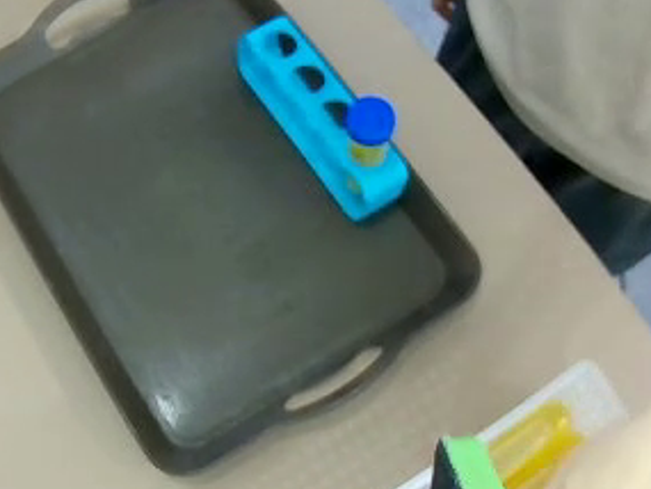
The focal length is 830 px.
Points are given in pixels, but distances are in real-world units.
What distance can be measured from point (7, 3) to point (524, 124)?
516 millimetres

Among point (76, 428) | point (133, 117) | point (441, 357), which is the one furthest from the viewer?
point (133, 117)

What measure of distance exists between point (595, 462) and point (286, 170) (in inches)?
12.93

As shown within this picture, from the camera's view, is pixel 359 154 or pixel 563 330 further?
pixel 563 330

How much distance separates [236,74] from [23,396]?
318 mm

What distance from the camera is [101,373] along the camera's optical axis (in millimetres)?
565

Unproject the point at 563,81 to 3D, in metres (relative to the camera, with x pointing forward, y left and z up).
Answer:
(0.693, -0.208, 0.139)

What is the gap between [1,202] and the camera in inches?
23.77

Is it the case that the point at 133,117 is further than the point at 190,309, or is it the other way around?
the point at 133,117

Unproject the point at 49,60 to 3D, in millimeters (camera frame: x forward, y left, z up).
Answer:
(685, 238, 162)

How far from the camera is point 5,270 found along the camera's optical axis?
619 mm

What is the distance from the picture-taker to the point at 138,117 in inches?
26.37

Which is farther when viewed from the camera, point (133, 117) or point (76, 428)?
point (133, 117)

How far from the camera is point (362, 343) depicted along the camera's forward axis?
61.7 cm

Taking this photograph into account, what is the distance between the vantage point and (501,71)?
75.7 cm

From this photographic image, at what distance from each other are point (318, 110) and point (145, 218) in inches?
6.26

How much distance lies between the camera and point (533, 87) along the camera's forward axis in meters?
0.731

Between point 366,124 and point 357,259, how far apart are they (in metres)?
0.125

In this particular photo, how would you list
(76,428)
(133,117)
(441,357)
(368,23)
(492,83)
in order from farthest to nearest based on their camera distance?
(492,83) > (368,23) > (133,117) > (441,357) > (76,428)

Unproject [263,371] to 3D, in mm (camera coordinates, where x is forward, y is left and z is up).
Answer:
(604, 44, -93)

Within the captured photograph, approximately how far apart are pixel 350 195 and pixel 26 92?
0.293 meters

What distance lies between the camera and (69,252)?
623 mm

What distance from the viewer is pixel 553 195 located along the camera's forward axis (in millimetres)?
846
